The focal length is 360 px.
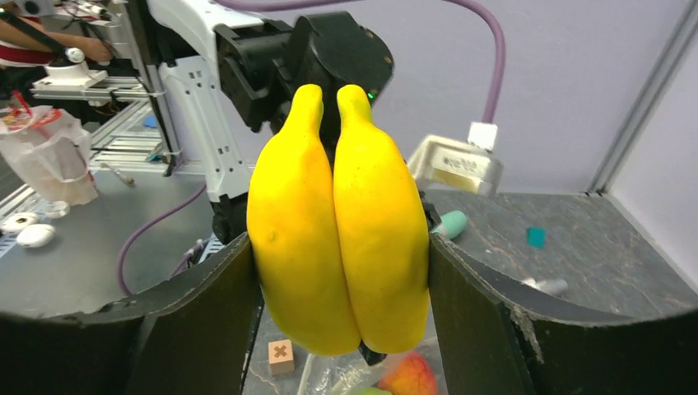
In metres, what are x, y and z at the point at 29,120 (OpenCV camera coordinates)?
(-0.549, -0.135, 0.609)

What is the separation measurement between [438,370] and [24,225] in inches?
29.35

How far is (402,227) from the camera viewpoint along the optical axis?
125 millimetres

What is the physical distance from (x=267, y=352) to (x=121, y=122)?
2.873 feet

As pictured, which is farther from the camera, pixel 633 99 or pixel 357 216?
pixel 633 99

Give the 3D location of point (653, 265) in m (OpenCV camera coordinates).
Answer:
(0.544, 0.119, 0.627)

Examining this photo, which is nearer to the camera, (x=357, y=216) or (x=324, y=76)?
(x=357, y=216)

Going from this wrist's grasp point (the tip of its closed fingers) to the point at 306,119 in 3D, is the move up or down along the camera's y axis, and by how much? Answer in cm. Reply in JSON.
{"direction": "up", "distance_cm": 4.8}

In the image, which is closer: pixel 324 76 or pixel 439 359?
pixel 324 76

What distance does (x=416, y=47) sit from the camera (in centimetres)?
67.8

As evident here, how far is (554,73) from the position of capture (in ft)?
2.30

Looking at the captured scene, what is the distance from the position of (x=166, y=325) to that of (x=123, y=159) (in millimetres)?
949

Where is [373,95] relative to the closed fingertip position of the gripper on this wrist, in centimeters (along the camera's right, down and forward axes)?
(1.7, -7.7, 6.0)

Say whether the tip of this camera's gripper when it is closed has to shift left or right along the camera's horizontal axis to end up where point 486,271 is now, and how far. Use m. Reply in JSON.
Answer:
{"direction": "right", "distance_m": 0.040}

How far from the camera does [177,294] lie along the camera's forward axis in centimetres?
8.3

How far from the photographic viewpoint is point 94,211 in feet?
2.32

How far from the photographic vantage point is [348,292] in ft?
0.44

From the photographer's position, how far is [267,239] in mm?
125

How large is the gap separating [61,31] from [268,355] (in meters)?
1.19

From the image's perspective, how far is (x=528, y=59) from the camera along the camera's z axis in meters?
0.69

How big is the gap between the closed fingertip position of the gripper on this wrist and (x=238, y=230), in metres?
0.39

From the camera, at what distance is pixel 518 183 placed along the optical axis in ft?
2.84

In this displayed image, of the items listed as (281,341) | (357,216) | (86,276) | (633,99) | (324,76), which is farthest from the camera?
(633,99)

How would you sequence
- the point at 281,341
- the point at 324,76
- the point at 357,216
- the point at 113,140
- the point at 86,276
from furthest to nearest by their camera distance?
the point at 113,140, the point at 86,276, the point at 281,341, the point at 324,76, the point at 357,216

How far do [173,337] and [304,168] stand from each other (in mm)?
68

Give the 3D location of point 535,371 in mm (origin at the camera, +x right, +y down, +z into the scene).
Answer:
(34, 31, 63)

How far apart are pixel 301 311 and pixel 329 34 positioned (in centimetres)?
16.3
